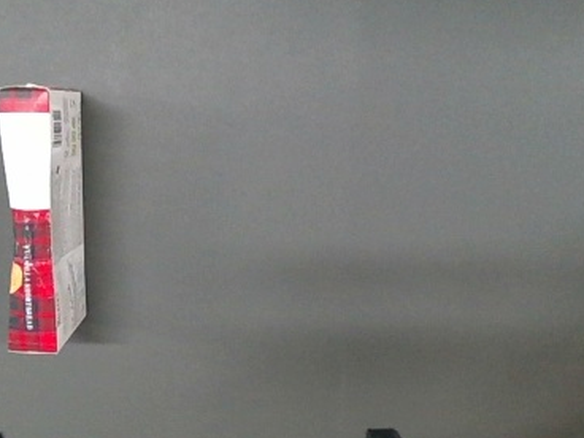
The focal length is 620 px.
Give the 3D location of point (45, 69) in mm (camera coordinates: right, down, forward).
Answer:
(-207, -126, 501)

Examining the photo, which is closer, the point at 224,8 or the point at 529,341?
the point at 224,8

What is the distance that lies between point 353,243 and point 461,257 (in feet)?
0.327

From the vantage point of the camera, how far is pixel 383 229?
563mm

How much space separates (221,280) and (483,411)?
0.285 m

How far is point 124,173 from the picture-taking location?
0.527 m

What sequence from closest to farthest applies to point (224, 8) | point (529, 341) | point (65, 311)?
point (65, 311)
point (224, 8)
point (529, 341)

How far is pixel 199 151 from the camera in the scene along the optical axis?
0.532 meters

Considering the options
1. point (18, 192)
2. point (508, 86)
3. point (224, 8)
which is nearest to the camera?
point (18, 192)

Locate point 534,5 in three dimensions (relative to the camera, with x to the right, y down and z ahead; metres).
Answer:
(0.200, -0.177, 0.541)

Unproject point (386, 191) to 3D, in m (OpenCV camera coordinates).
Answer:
(0.082, -0.024, 0.556)

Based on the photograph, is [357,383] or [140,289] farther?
[357,383]

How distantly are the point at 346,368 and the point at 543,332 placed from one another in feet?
0.612

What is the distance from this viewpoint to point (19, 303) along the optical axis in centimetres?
44.9

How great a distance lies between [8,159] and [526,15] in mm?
433

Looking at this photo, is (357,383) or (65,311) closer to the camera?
(65,311)

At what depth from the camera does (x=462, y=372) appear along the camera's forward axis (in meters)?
0.598

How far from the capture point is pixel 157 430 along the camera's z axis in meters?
0.575

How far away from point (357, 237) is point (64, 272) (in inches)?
10.09

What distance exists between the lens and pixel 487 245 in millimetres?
576

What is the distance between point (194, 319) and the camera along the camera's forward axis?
0.559 m

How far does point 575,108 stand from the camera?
56.3cm

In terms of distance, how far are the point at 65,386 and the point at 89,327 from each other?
0.063m
